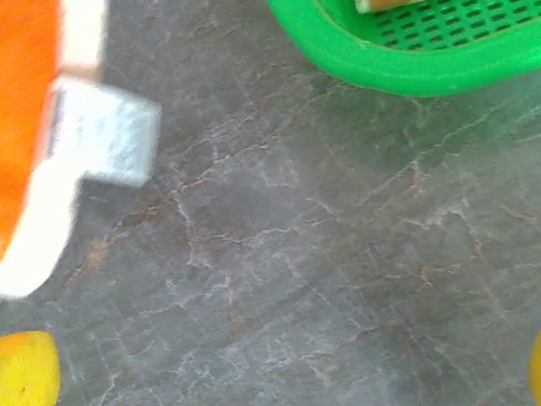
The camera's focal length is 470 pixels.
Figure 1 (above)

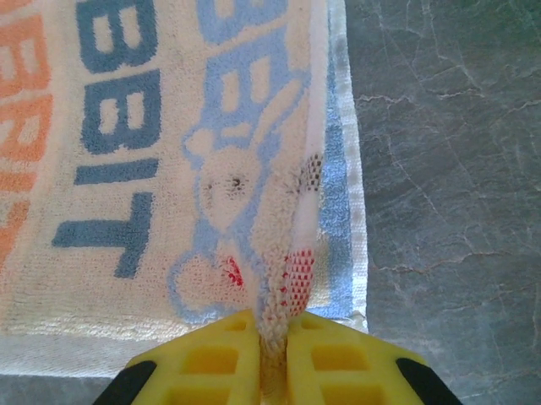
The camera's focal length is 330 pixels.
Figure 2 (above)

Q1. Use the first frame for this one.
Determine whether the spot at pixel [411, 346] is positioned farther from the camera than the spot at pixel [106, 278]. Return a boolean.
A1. False

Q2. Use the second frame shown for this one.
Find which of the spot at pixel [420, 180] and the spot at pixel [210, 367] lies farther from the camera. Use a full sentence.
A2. When the spot at pixel [420, 180] and the spot at pixel [210, 367] are compared by camera distance, the farther is the spot at pixel [420, 180].

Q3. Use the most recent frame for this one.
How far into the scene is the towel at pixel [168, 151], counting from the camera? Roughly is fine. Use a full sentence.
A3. The towel at pixel [168, 151] is at a depth of 135 mm.

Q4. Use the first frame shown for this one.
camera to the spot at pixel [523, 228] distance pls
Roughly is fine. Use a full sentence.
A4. The camera depth at the spot at pixel [523, 228] is 237 mm.

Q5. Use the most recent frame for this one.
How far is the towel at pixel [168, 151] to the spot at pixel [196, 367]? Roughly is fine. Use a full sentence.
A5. The real-world distance between the towel at pixel [168, 151] and the spot at pixel [196, 367] is approximately 89 mm.

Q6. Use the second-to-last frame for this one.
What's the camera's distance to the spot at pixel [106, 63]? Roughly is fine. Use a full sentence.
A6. The estimated depth of the spot at pixel [106, 63] from the camera is 305 mm.

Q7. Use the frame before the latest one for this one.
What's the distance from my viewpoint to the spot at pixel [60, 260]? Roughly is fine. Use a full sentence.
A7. The spot at pixel [60, 260] lies at roughly 298 mm from the camera.

